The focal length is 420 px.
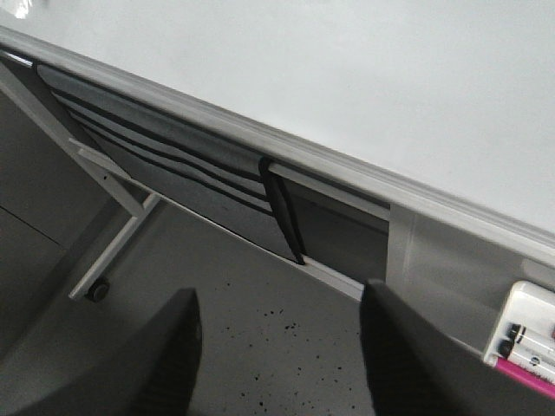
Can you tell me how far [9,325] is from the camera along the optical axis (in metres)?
1.11

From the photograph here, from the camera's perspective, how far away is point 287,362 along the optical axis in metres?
1.00

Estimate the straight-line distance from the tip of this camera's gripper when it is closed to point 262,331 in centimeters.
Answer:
98.2

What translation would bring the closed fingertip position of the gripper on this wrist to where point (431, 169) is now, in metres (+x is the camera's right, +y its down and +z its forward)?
(0.090, -0.050, 0.141)

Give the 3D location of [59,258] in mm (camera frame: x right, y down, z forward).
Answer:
(-594, 160, 1148)

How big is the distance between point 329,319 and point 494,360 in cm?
71.6

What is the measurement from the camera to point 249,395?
3.236 ft

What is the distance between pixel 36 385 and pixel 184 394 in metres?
1.25

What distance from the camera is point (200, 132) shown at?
1.512 feet

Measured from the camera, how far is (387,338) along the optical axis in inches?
3.65

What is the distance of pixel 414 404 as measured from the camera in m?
0.08

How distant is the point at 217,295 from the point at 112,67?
834mm

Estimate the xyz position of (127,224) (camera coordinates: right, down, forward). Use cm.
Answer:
(-42.8, 7.0, 118.5)

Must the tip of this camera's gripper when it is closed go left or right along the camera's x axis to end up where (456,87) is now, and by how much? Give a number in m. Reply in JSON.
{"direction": "right", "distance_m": 0.094}

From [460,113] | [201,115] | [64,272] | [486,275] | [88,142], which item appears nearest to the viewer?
[460,113]

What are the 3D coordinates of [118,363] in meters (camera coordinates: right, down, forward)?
(-0.029, 0.029, 0.076)

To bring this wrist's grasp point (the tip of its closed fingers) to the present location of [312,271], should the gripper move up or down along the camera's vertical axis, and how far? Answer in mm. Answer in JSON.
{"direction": "down", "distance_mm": 84}

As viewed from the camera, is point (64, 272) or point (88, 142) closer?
point (88, 142)

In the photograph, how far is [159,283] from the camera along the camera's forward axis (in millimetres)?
1172

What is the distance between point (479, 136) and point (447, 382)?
19.6 centimetres

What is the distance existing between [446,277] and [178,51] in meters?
0.33

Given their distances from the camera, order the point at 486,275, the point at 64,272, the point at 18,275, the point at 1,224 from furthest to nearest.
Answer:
the point at 64,272 → the point at 18,275 → the point at 1,224 → the point at 486,275

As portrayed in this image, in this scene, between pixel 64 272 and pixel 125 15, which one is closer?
pixel 125 15

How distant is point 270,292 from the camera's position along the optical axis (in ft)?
3.60

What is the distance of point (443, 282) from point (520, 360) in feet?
0.37

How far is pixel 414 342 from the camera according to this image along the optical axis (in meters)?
0.08

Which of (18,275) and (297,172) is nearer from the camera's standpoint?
(297,172)
